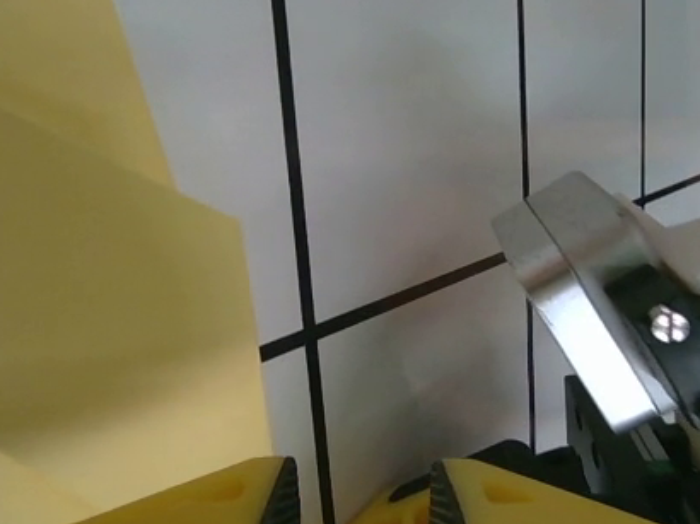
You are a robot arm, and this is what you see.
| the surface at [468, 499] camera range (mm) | 78 |
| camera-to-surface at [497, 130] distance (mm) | 208 |
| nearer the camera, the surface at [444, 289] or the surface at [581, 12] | surface at [444, 289] |
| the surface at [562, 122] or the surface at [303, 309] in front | surface at [303, 309] |
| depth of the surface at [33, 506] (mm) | 118 |
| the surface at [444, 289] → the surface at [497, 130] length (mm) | 53 |
